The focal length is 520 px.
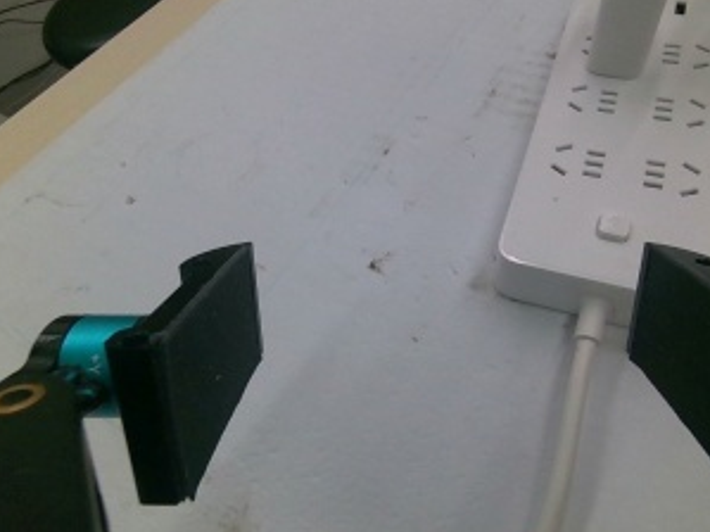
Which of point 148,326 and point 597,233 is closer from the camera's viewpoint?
point 148,326

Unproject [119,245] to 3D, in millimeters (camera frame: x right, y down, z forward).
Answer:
(-126, -11, 289)

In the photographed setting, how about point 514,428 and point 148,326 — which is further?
point 514,428

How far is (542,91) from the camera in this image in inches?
11.65

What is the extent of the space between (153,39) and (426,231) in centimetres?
28.7

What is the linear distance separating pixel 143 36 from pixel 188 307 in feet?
1.308

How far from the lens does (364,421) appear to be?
8.14 inches

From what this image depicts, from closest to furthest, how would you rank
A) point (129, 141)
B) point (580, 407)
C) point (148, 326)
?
1. point (148, 326)
2. point (580, 407)
3. point (129, 141)

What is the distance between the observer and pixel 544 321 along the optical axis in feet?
0.704

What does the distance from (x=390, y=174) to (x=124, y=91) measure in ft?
0.699

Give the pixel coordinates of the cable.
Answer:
(573, 412)

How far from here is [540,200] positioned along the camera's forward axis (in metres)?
0.215

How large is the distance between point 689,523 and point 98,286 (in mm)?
279

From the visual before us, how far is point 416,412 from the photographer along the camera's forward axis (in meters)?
0.204

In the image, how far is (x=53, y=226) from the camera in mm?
307

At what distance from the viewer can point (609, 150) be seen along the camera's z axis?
0.224 metres

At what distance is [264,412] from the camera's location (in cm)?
21.8

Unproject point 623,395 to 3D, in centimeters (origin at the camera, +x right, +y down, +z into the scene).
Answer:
(10.4, 5.0, 19.1)
